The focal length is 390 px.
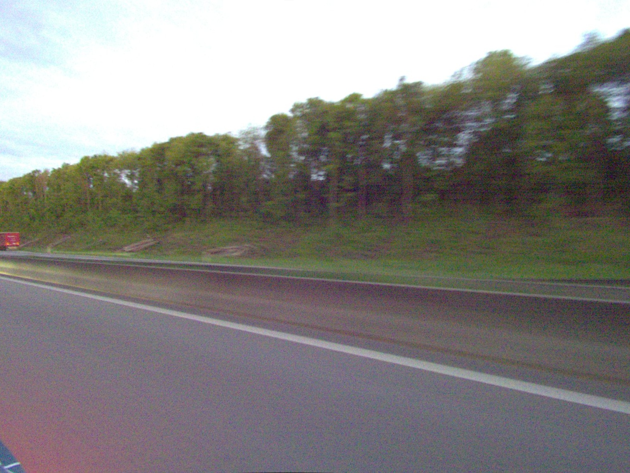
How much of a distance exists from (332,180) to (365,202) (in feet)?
25.4

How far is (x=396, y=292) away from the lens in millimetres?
5845

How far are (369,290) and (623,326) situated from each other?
2.99 meters

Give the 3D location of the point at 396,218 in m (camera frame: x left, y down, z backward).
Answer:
(-13.30, -2.94, -65.35)

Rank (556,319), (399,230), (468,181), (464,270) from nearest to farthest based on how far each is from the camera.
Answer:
(556,319)
(464,270)
(399,230)
(468,181)

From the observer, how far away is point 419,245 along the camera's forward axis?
52588 millimetres

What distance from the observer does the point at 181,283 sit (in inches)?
362

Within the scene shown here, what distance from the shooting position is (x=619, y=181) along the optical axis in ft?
169

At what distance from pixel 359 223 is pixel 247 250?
19.6 metres

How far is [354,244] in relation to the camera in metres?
58.9

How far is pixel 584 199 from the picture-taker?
161 ft

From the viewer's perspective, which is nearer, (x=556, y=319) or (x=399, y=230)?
(x=556, y=319)

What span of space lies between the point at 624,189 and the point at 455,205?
20.9 m

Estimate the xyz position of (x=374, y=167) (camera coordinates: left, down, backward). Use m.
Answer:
(-10.71, -12.00, -71.42)

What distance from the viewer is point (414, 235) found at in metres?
56.6

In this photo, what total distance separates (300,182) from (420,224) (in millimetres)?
24241

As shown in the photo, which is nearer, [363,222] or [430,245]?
[430,245]

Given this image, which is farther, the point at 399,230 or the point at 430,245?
the point at 399,230

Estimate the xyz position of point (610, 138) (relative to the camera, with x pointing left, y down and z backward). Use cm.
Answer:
(-3812, -1236, -5306)

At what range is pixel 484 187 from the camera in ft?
204

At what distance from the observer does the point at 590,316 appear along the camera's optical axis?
4430 mm

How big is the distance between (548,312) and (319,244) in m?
58.2

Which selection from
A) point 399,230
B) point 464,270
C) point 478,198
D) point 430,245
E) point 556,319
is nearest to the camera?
point 556,319
